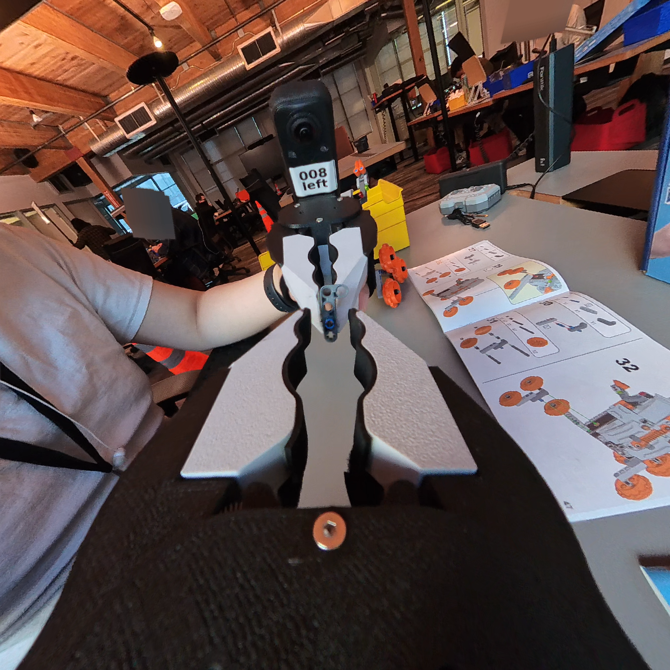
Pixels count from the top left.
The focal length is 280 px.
**How far away does the grey controller near (470, 198) sit from the point where this was shot in cm? Just the number.**
51.3

**The small grey L-shaped beam near (330, 308) is how far from the camera in cm? Just the number.**
15.2

**Farther one, the spot at (391, 196) or the spot at (5, 51)?**
spot at (5, 51)

**What distance separates the spot at (46, 297) from the camera in cm? Just the number.**
32.5

**How far does the spot at (319, 83) lie from the point of view of this shot in cm? Just the number.**
19.4

**In this image, is the spot at (475, 382) over 60 cm away from the camera? Answer yes or no.**
No.

**Checking: how far is the spot at (614, 81) from my camera right now in cm? Just the number.**
151.5

**Please tell me the depth of the spot at (210, 240) as seen from the camera. Answer in cm. Just the number.**
333.8

